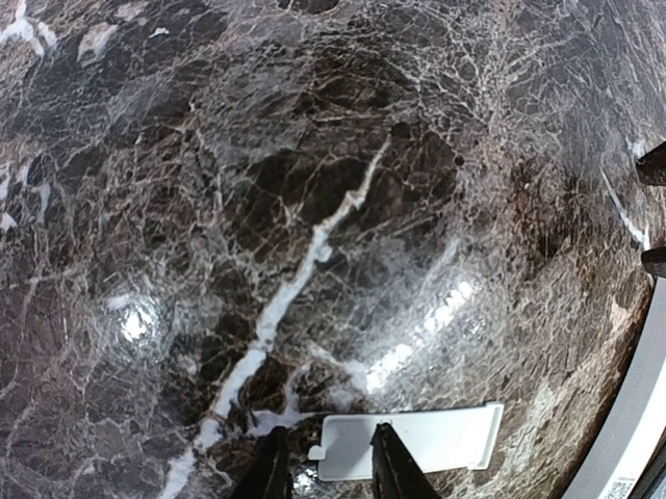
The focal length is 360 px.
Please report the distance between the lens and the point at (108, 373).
About 8.7 cm.
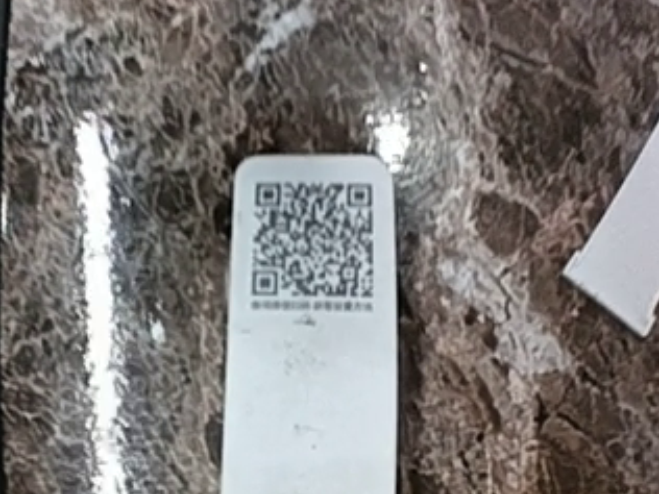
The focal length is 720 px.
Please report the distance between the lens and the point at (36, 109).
About 18.3 cm.
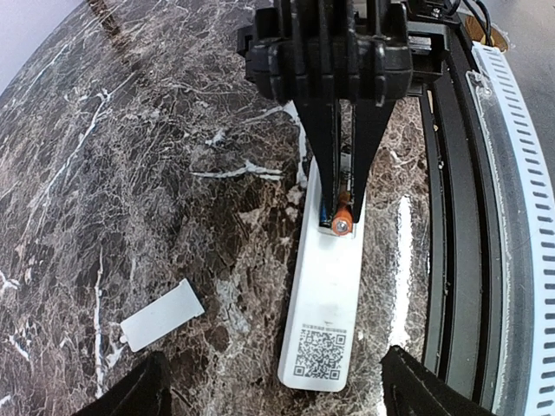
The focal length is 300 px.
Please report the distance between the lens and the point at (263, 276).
About 18.8 cm.
